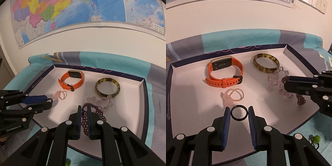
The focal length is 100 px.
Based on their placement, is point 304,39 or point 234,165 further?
point 304,39

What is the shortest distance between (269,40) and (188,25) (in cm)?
24.9

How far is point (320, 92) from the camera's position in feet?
0.323

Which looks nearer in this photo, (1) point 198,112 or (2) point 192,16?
(1) point 198,112

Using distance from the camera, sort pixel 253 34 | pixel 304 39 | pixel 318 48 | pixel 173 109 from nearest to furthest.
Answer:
pixel 173 109
pixel 253 34
pixel 304 39
pixel 318 48

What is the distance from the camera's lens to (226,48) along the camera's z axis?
265 mm

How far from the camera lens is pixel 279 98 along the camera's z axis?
0.174m

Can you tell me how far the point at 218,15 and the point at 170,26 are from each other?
12.7 centimetres

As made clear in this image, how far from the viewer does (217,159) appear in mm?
97

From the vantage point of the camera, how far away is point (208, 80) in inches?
6.29

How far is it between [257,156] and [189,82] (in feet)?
0.555

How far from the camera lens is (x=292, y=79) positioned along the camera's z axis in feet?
0.477

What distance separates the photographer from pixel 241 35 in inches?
10.35

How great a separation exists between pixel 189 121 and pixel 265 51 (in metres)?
0.227

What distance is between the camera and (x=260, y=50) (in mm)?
241

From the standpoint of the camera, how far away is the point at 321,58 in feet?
1.062

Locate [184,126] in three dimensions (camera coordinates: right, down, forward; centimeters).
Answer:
(-9.1, 6.4, 11.5)

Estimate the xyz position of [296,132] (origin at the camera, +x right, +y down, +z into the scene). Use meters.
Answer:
(0.077, 0.078, 0.135)

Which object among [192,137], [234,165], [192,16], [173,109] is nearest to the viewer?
[192,137]

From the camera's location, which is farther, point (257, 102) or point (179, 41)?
point (179, 41)

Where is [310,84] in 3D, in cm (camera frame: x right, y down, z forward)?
(8.5, 0.2, 12.1)

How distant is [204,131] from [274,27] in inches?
13.98
